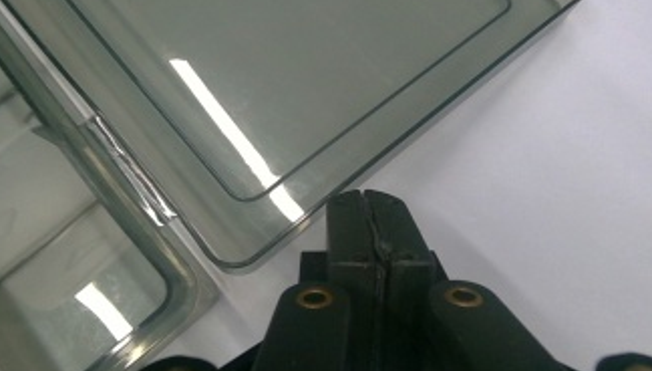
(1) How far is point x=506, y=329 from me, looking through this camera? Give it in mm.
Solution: 63
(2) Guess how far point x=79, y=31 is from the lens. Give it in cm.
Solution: 14.0
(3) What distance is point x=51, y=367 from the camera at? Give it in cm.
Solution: 11.8
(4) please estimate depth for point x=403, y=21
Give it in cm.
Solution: 14.4
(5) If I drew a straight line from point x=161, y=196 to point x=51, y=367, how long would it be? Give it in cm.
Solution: 5.6
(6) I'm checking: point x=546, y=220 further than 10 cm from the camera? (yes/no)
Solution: Yes
